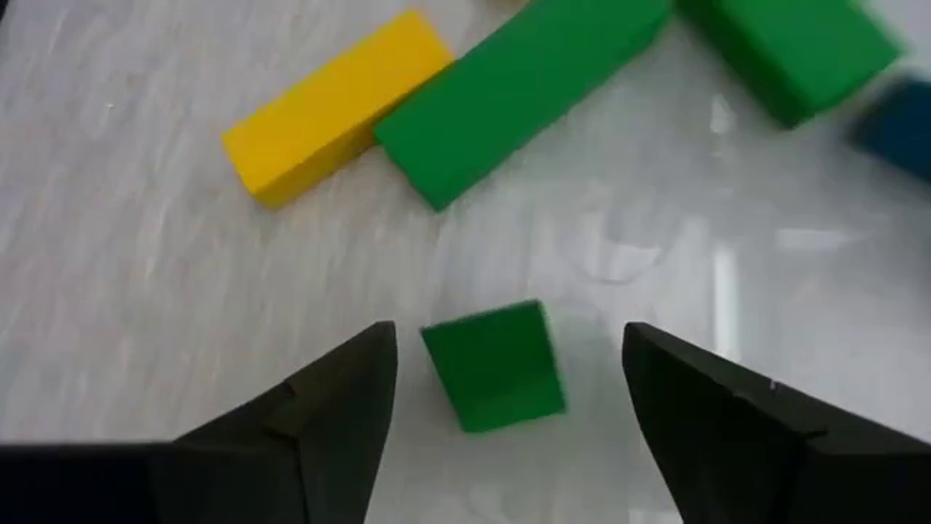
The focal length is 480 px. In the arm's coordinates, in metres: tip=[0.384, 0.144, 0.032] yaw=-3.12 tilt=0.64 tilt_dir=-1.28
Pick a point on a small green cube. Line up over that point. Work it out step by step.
Small green cube: at (495, 363)
Where the gripper would land: (511, 344)
Gap right in the picture ~ -0.004 m
Gap up in the picture ~ -0.004 m
Picture right, in the arm's axes = (cos(yaw), sin(yaw)) = (cos(-3.12), sin(-3.12)) = (-1.000, -0.022)
Picture up, in the arm's axes = (-sin(yaw), cos(yaw)) = (0.022, -1.000)
Move = gap right * picture right + gap up * picture up = -0.004 * (-1.000, -0.022) + (-0.004) * (0.022, -1.000) = (0.004, 0.004) m
Goal = tip + move = (0.384, 0.144) + (0.004, 0.004) = (0.388, 0.148) m
Length of the move = sqrt(0.004**2 + 0.004**2) = 0.006 m
Already lined up (within 0.02 m)? 0.006 < 0.02, so yes
